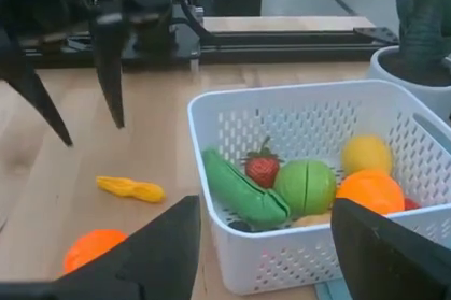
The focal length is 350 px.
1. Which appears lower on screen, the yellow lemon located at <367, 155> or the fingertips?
the fingertips
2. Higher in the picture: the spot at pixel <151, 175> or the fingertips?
the spot at pixel <151, 175>
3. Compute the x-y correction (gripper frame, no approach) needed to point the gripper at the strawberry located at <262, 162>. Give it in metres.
right 0.016 m, down 0.053 m
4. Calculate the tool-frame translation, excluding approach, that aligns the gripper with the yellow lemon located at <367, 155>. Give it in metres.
right 0.110 m, down 0.049 m
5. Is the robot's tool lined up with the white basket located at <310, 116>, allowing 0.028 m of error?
no
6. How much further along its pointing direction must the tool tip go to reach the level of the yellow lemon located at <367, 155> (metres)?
0.198 m
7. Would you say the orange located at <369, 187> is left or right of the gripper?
right
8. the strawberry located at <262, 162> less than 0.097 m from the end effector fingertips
no
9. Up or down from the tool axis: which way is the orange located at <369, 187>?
down
